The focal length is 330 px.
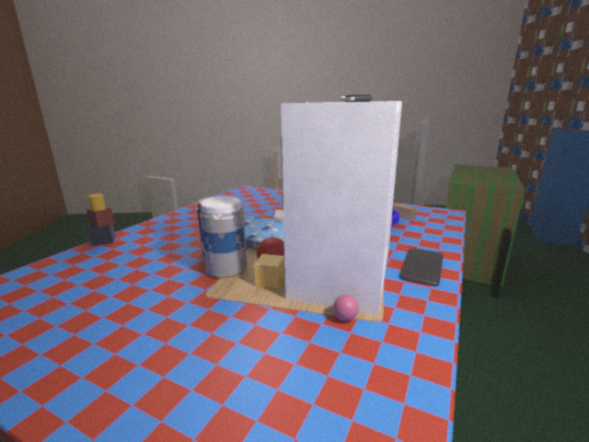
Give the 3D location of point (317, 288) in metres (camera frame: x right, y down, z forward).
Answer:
(0.038, 0.113, 0.555)

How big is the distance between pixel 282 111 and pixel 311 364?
35.0 centimetres

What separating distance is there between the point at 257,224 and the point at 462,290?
1.922m

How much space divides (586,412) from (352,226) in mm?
1626

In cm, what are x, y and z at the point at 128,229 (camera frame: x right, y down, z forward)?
(-45.9, 2.4, 91.9)

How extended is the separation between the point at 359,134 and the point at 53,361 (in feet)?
1.694

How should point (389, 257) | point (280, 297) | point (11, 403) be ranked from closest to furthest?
point (11, 403) → point (280, 297) → point (389, 257)

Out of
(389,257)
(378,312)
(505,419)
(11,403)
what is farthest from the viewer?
(505,419)

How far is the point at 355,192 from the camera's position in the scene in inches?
18.95

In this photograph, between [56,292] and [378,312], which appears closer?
[378,312]

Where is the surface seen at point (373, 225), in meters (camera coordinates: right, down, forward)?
(0.116, 0.006, 0.489)

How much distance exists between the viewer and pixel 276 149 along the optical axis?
2.923 metres

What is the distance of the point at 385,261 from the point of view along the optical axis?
68.0 cm

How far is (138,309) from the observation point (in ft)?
1.840

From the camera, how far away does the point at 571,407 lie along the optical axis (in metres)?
1.399

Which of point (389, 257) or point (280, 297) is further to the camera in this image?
point (389, 257)

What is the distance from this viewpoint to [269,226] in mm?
863

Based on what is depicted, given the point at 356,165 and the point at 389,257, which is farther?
the point at 389,257

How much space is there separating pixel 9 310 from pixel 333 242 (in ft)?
1.831

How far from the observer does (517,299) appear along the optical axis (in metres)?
2.155

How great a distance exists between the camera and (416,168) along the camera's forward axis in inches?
99.89

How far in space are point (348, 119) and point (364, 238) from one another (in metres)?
0.174

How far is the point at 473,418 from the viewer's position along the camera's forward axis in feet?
4.449
